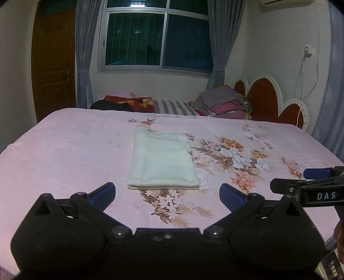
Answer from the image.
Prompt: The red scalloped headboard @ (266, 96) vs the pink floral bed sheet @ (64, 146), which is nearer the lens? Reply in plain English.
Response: For the red scalloped headboard @ (266, 96) versus the pink floral bed sheet @ (64, 146), closer to the camera is the pink floral bed sheet.

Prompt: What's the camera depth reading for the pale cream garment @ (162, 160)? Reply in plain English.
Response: The picture puts the pale cream garment @ (162, 160) at a depth of 0.4 m.

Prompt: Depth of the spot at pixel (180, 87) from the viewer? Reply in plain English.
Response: The camera sees the spot at pixel (180, 87) at a depth of 2.3 m.

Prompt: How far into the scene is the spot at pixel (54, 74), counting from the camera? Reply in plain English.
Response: The distance from the camera to the spot at pixel (54, 74) is 1.7 m.

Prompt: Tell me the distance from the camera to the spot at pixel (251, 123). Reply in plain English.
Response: The distance between the lens and the spot at pixel (251, 123) is 0.9 m.

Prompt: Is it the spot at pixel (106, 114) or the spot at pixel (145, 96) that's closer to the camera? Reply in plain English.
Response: Comparing the spot at pixel (106, 114) and the spot at pixel (145, 96), the smaller distance from the camera belongs to the spot at pixel (106, 114).

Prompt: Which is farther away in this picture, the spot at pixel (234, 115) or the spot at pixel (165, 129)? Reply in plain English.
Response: Between the spot at pixel (234, 115) and the spot at pixel (165, 129), the object deeper in the scene is the spot at pixel (234, 115).

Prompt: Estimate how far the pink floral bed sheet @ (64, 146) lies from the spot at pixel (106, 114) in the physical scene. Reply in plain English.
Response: Straight-line distance, the spot at pixel (106, 114) to the pink floral bed sheet @ (64, 146): 0.4 m.

